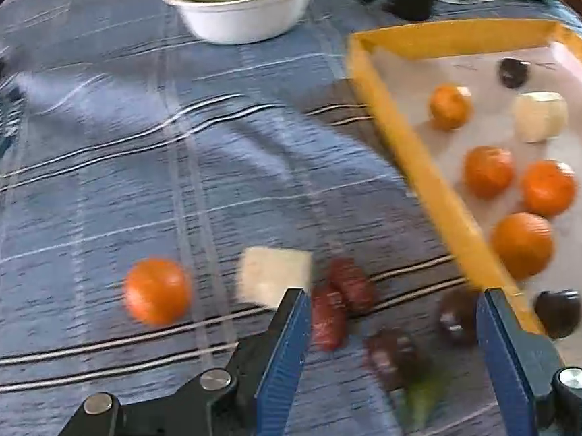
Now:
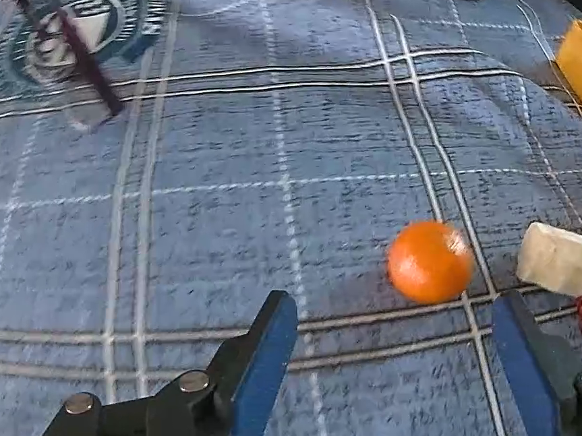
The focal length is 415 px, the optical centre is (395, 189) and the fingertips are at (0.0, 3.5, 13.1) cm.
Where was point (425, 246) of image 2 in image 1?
[147, 280]
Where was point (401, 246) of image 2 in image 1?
[130, 282]
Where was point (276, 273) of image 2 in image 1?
[68, 311]
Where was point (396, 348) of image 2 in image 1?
[141, 364]
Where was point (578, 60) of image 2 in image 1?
[358, 73]
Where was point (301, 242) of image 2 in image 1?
[85, 285]
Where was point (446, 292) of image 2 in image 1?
[167, 316]
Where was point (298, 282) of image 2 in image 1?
[81, 316]
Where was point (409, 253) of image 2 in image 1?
[135, 287]
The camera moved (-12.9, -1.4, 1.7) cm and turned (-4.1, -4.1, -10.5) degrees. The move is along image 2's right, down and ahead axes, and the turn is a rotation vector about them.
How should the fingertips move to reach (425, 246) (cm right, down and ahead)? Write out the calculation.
Match in image 1: (147, 280)
Lens distortion: too large to triangulate
Estimated depth ≈ 16.5 cm
Right of the camera = (x - centre x) * depth / focal length = (425 - 395) * 16.5 / 415 = 1.2 cm
Down from the camera = (y - centre y) * depth / focal length = (246 - 189) * 16.5 / 415 = 2.3 cm
From the fingertips = (right, down, depth) - fingertips = (1.2, 2.3, 16.5) - (0.0, 3.5, 13.1) = (1.2, -1.2, 3.4) cm
Is that point where the fingertips would close? no
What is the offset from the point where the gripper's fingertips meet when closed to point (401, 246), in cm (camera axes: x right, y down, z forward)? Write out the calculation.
Match in image 1: (130, 282)
Lens distortion: too large to triangulate
Estimated depth ≈ 16.8 cm
Right of the camera = (x - centre x) * depth / focal length = (401 - 395) * 16.8 / 415 = 0.2 cm
Down from the camera = (y - centre y) * depth / focal length = (246 - 189) * 16.8 / 415 = 2.3 cm
From the fingertips = (right, down, depth) - fingertips = (0.2, 2.3, 16.8) - (0.0, 3.5, 13.1) = (0.2, -1.2, 3.7) cm
Is that point where the fingertips would close? no
